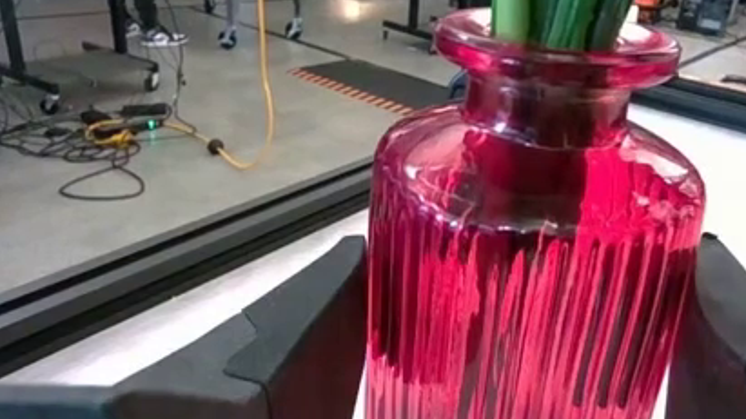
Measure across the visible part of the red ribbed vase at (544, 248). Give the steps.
Actual span ≈ 5.1 cm
Endpoints: (369, 245), (695, 251)
Span in pixels = √((695 − 369)² + (251 − 245)²) = 326 px
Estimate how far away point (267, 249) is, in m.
0.263
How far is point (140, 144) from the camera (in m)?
2.335
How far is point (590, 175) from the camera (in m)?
0.088
